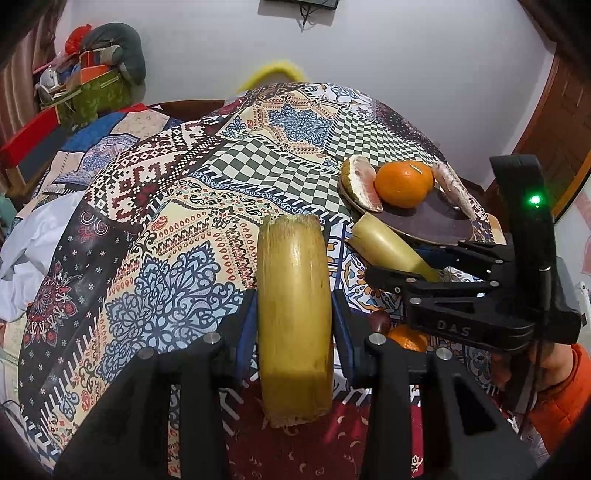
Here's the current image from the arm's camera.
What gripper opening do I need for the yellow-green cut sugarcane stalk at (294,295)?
Close to 34mm.
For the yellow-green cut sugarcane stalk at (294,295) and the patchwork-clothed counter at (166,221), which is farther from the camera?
The patchwork-clothed counter, by depth.
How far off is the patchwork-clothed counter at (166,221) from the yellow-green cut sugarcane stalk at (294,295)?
They're about 136mm apart.
